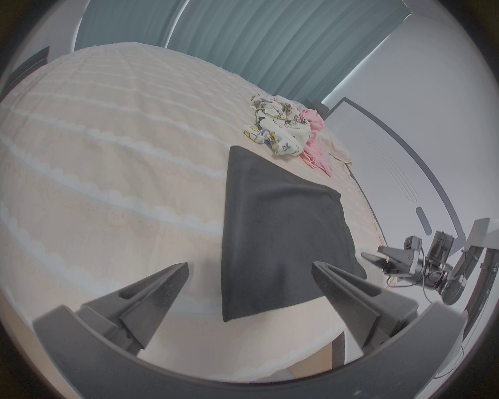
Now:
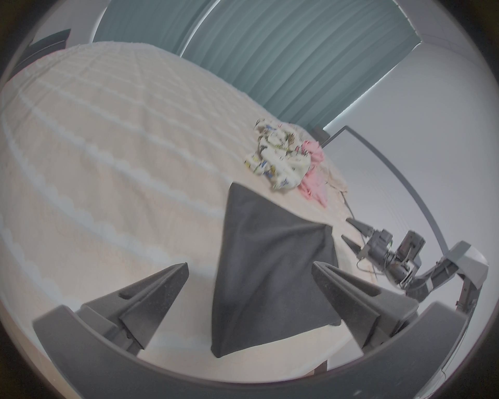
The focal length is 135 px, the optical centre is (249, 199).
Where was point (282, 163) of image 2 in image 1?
[282, 130]
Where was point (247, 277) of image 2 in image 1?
[256, 232]
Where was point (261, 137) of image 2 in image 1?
[257, 110]
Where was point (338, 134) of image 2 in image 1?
[337, 106]
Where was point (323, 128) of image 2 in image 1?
[322, 102]
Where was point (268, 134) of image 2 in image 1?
[264, 108]
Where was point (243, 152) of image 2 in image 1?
[241, 124]
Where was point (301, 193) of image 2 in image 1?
[304, 161]
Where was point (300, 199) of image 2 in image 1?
[304, 167]
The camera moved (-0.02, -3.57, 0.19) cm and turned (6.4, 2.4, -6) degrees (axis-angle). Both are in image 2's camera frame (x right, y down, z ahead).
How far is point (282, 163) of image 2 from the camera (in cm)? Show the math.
Match in image 1: (282, 130)
Lens distortion: too large to triangulate
Depth by eye: about 32.1 cm
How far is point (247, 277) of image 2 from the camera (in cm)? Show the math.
Match in image 1: (256, 232)
Lens distortion: too large to triangulate
Depth by eye: about 13.7 cm
